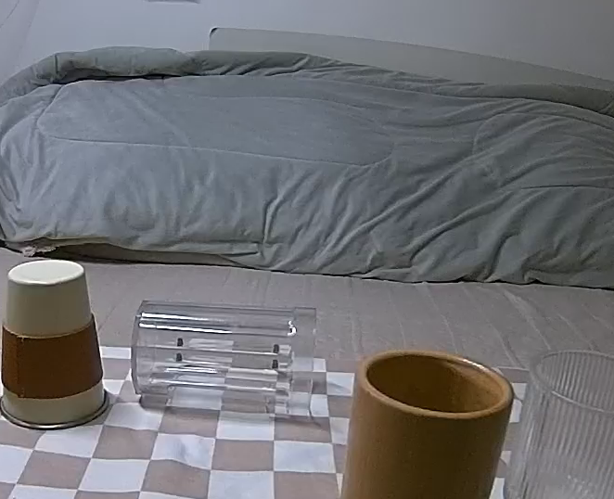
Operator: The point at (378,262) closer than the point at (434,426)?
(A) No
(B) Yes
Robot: A
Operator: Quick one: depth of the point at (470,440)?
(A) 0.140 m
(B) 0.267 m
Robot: B
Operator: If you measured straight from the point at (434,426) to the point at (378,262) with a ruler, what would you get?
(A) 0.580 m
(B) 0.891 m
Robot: B
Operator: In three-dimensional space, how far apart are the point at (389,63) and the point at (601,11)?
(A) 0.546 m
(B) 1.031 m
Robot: A
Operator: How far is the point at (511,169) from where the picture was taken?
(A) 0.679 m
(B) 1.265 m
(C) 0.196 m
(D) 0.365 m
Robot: B
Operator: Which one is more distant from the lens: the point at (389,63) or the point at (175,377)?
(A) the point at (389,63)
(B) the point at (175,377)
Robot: A
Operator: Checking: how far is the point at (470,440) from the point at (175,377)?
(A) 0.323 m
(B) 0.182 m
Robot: A
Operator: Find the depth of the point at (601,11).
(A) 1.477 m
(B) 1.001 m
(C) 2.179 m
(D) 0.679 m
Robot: A
